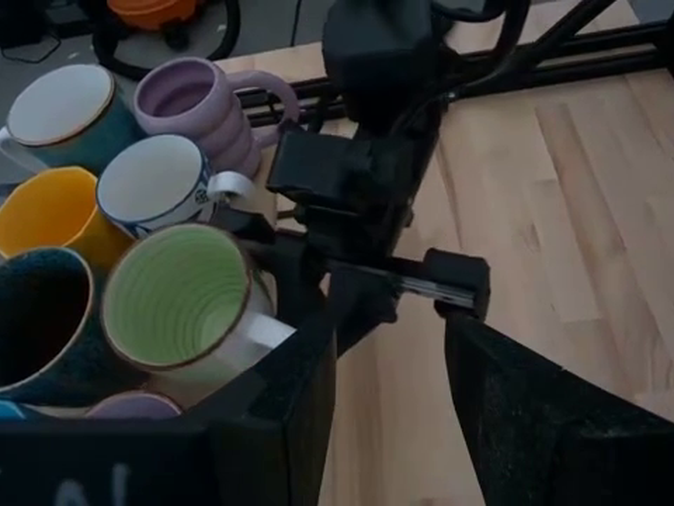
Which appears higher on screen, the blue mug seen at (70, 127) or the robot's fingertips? The blue mug seen at (70, 127).
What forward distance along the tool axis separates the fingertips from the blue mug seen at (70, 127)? About 271mm.
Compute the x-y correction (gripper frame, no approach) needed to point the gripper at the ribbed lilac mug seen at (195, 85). Left 153mm / up 62mm.
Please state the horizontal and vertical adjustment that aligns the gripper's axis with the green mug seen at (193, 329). Left 109mm / down 79mm.
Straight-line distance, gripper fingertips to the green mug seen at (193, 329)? About 198mm.
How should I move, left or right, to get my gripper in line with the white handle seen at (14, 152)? Left.
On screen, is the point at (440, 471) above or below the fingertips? Below.
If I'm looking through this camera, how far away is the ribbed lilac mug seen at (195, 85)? About 400mm.
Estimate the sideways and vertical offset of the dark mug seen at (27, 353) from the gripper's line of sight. Left 248mm / down 120mm.
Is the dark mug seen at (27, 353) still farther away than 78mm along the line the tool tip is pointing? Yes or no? Yes.
